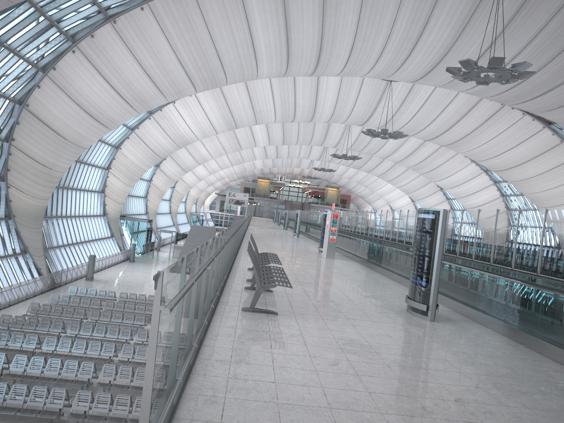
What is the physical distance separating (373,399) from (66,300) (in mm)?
24654

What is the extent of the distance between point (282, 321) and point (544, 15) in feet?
87.6

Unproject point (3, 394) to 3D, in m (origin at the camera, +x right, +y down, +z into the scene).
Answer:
(-7.64, 5.01, 13.46)

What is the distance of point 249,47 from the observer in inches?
1134

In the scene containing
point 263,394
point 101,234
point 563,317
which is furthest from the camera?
point 101,234

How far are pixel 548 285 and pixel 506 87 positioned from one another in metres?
27.5

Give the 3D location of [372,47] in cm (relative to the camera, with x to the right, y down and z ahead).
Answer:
(543, -986, 2965)

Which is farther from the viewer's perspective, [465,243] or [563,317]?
[465,243]

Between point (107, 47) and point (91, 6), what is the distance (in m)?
2.92

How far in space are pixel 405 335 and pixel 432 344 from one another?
44 centimetres

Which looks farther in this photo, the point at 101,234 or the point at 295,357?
the point at 101,234

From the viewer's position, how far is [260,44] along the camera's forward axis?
28.7m

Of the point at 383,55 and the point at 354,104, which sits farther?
the point at 354,104

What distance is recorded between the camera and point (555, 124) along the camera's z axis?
142ft

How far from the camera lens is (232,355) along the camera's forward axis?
495cm

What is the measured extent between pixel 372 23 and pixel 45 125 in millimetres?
19504

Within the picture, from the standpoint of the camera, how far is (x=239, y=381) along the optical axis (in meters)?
4.24

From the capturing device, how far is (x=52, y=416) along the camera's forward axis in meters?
13.0

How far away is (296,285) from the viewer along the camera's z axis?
1044 centimetres

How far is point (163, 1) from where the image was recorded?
24.8 meters

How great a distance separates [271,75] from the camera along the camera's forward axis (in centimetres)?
3385

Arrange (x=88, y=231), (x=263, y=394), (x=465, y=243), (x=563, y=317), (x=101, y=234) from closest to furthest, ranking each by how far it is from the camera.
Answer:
(x=263, y=394), (x=563, y=317), (x=465, y=243), (x=88, y=231), (x=101, y=234)

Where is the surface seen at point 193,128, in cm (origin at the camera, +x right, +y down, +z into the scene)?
(-853, -802, 4742)
